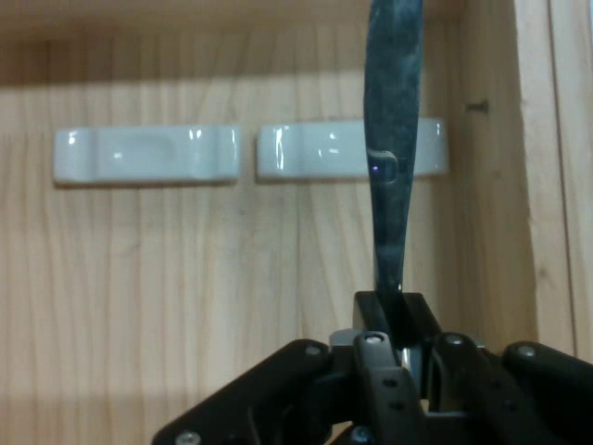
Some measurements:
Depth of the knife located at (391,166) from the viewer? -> ~17.5 cm
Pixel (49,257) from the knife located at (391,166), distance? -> ~26.3 cm
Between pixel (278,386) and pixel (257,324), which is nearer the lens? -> pixel (278,386)
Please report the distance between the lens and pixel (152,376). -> ~34.6 cm
